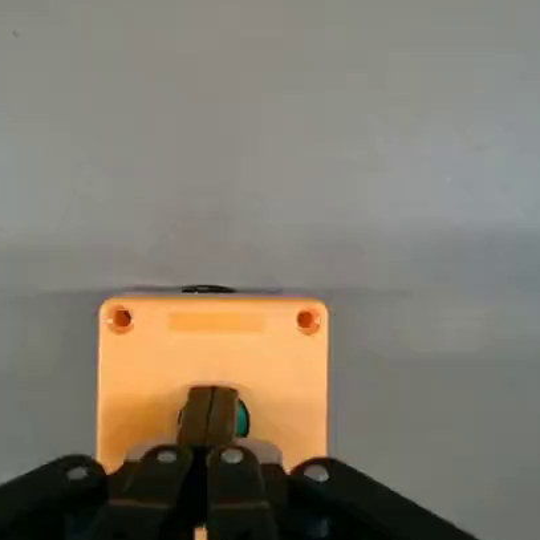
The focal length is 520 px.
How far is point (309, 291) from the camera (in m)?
0.231
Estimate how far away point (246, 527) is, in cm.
8.0
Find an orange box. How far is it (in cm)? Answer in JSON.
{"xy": [165, 344], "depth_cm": 16.7}
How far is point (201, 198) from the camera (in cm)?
22.7
